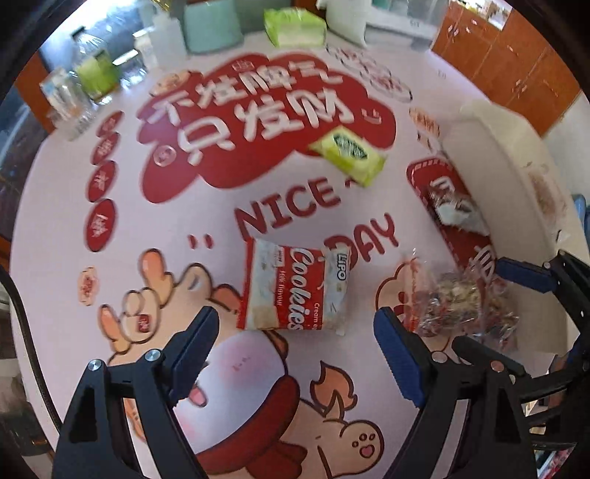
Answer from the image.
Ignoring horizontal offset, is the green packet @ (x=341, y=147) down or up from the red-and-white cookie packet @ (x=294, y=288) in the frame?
Up.
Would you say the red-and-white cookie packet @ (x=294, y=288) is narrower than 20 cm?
Yes.
